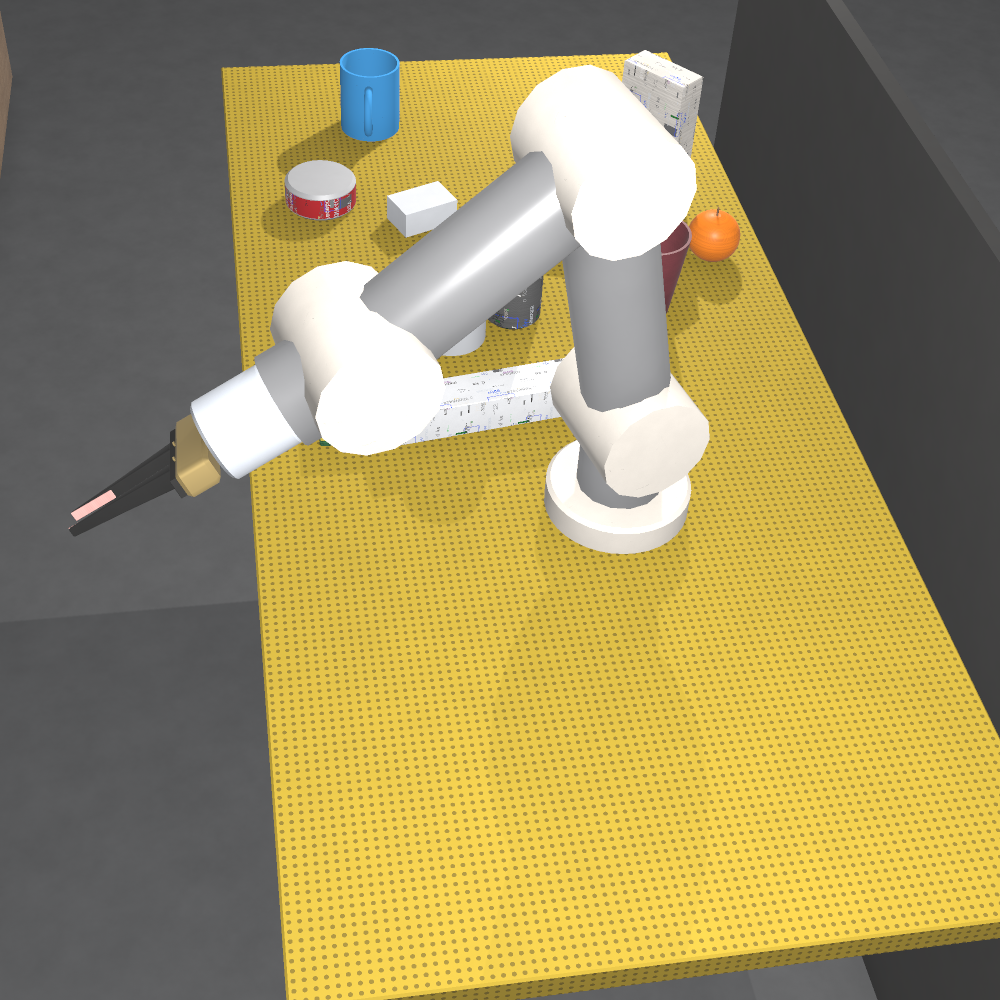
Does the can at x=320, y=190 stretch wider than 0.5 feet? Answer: No.
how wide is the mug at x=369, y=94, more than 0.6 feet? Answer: No.
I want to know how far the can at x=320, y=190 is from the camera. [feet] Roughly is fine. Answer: 6
